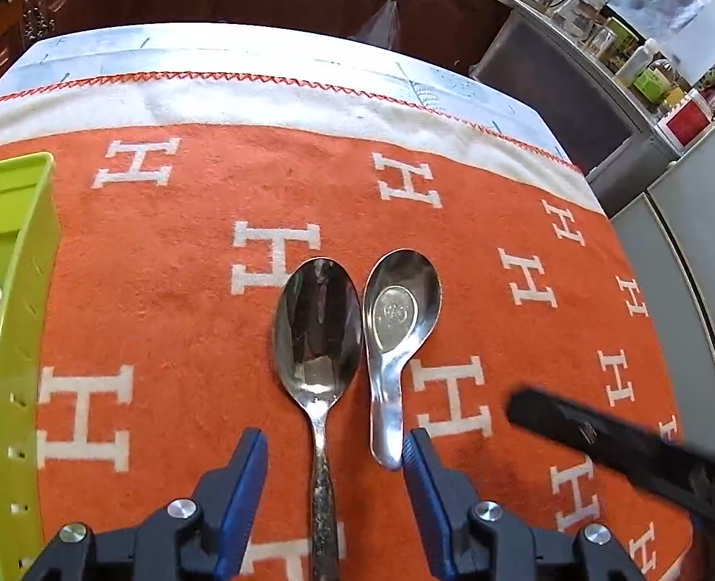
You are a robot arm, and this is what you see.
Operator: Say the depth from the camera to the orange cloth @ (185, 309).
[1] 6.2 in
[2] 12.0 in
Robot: [1] 6.2 in
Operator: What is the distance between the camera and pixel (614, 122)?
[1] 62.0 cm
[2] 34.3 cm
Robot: [1] 62.0 cm
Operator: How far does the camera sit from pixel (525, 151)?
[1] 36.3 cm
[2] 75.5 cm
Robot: [1] 36.3 cm
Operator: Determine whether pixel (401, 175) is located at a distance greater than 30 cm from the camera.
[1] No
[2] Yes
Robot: [1] No
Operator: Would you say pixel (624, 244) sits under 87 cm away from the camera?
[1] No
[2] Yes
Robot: [2] Yes
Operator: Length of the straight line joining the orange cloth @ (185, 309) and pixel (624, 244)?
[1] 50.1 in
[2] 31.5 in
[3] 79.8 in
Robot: [2] 31.5 in
